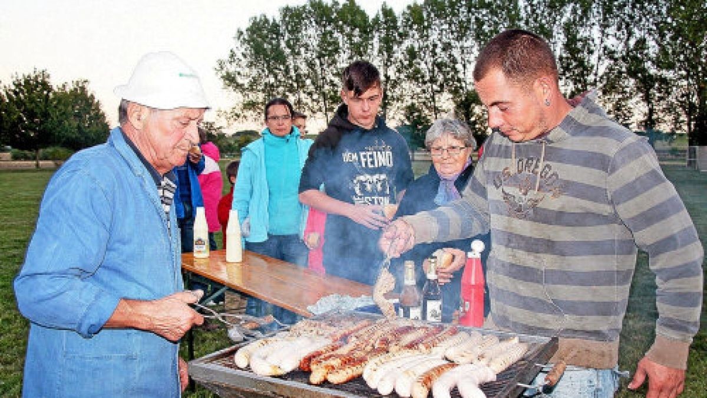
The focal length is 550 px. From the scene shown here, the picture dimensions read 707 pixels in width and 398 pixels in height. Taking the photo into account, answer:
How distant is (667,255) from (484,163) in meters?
1.00

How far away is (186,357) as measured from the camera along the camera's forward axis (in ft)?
20.3

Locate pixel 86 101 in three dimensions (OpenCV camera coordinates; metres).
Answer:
(-30.75, -11.28, 63.41)

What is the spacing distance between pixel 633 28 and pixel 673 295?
4096 centimetres

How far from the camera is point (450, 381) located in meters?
2.13

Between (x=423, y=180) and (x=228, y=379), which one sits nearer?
(x=228, y=379)

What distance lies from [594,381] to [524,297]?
1.53ft

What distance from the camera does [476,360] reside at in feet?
7.68

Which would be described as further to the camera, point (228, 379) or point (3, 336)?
point (3, 336)

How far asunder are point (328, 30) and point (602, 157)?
4678 centimetres

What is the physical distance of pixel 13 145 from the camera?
57.4 m

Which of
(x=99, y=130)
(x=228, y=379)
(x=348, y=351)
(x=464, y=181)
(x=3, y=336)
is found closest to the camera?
(x=228, y=379)

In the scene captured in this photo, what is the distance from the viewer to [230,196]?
27.0ft

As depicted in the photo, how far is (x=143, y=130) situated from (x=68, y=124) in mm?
62364

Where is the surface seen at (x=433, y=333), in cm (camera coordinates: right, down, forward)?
(40, 67, 272)

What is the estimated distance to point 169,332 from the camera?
7.45ft

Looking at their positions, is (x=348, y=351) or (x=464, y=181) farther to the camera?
(x=464, y=181)

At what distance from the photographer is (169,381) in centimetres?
252

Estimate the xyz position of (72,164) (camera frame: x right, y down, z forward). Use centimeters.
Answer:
(-114, -14, 224)

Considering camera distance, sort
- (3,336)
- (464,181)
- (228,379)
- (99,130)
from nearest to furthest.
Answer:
(228,379) → (464,181) → (3,336) → (99,130)

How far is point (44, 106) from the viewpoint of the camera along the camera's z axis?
186ft

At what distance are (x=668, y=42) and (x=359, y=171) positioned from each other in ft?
123

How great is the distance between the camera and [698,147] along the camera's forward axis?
109 ft
